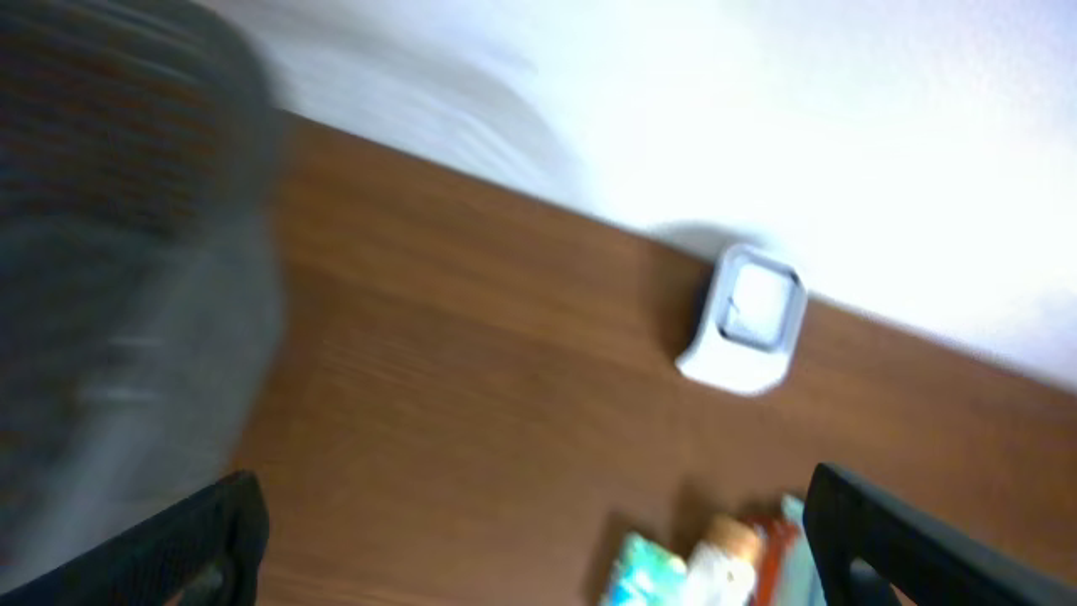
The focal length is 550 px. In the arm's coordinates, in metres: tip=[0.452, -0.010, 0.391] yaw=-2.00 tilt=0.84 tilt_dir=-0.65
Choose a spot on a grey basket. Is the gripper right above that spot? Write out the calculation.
Grey basket: at (143, 313)
Where the gripper would land: (424, 508)
Gap right in the image ≈ -0.123 m
Gap up in the image ≈ 0.068 m
Image right, in the arm's axes = (cos(yaw), sin(yaw)) = (cos(-2.00), sin(-2.00)) = (-0.416, -0.909)
Image up, in the arm's axes = (-sin(yaw), cos(yaw)) = (0.909, -0.416)
Move = gap right × image right + gap up × image up = -0.123 × (-0.416, -0.909) + 0.068 × (0.909, -0.416) = (0.113, 0.084) m
Goal = tip + move = (0.452, -0.010) + (0.113, 0.084) = (0.565, 0.074) m
Length of the move = √(0.113² + 0.084²) = 0.141 m
Lined up (within 0.02 m)? 0.141 ≥ 0.02, so no
